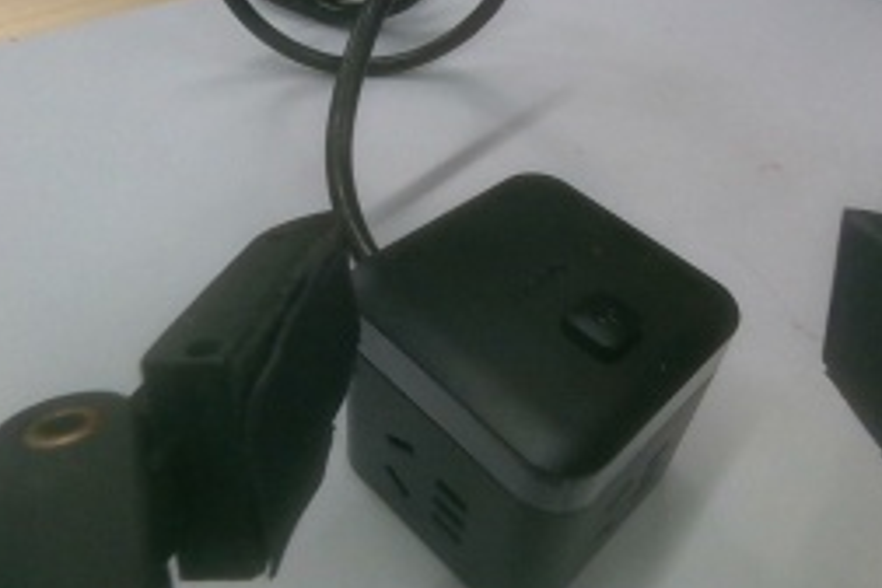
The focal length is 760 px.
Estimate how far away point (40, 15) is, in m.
0.333
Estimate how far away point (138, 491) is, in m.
0.056
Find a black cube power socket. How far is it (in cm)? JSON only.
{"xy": [547, 327], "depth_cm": 13.7}
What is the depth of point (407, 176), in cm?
25.5
